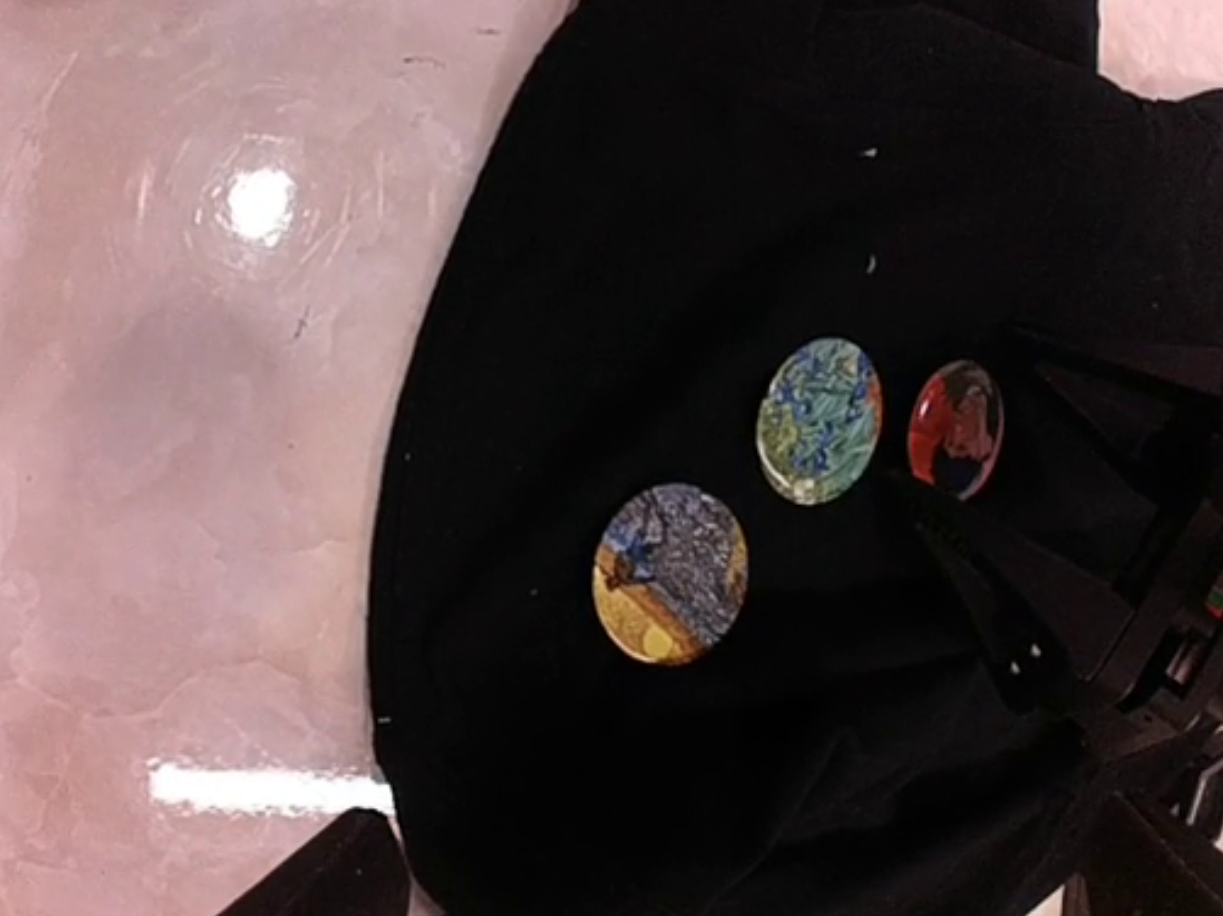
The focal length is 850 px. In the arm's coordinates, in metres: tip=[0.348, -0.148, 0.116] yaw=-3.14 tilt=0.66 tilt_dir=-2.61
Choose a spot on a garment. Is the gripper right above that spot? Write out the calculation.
Garment: at (805, 123)
Where the gripper would land: (473, 621)
Gap right in the picture ~ 0.080 m
Gap up in the picture ~ 0.111 m
Picture right, in the arm's axes = (cos(yaw), sin(yaw)) = (cos(-3.14), sin(-3.14)) = (-1.000, -0.002)
Picture up, in the arm's axes = (-sin(yaw), cos(yaw)) = (0.002, -1.000)
Move = gap right * picture right + gap up * picture up = 0.080 * (-1.000, -0.002) + 0.111 * (0.002, -1.000) = (-0.080, -0.111) m
Target = tip + move = (0.348, -0.148) + (-0.080, -0.111) = (0.268, -0.259) m
Length of the move = sqrt((-0.080)**2 + (-0.111)**2) = 0.137 m
Lined up (within 0.02 m)? 0.137 >= 0.02, so no
